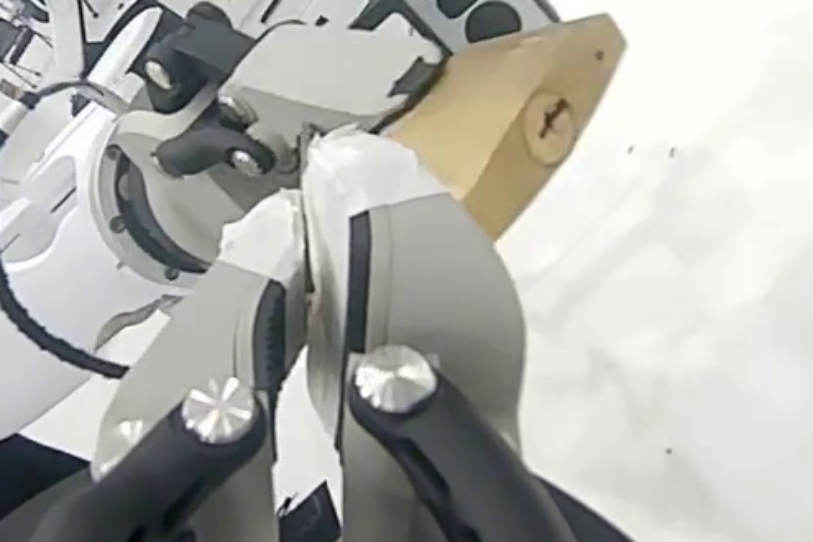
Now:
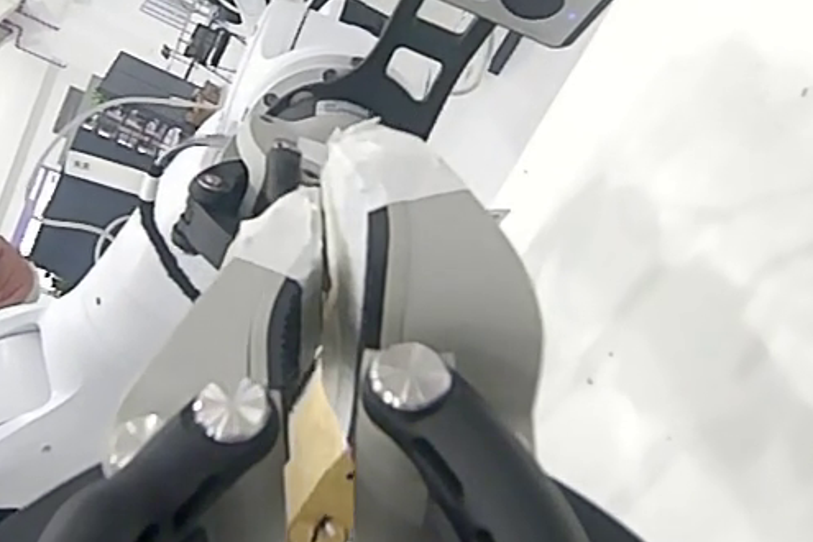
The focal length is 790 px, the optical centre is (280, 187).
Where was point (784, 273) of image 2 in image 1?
[614, 328]
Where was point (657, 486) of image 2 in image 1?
hidden
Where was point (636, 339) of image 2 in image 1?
hidden
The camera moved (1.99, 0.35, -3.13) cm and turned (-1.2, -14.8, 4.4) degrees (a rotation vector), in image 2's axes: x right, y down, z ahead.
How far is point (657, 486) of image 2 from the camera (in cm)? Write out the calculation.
In image 1: hidden, so can't triangulate
Estimated depth ≈ 33.6 cm
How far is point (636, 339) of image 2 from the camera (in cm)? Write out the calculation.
In image 1: hidden, so can't triangulate
Estimated depth ≈ 38.2 cm
